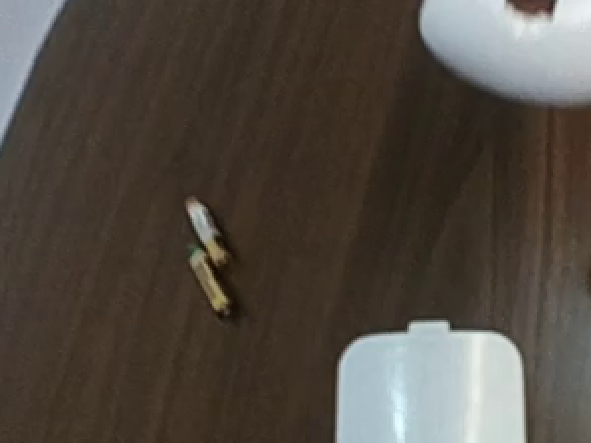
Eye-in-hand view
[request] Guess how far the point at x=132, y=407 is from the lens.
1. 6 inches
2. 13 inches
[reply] 2. 13 inches
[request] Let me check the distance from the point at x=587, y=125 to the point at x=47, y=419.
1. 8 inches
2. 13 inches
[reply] 2. 13 inches
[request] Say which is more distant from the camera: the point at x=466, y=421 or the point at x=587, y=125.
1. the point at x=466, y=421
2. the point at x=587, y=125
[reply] 2. the point at x=587, y=125
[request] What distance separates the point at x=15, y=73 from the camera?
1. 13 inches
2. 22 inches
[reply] 2. 22 inches
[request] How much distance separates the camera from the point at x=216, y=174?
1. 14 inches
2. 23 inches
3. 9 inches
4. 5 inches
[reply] 1. 14 inches
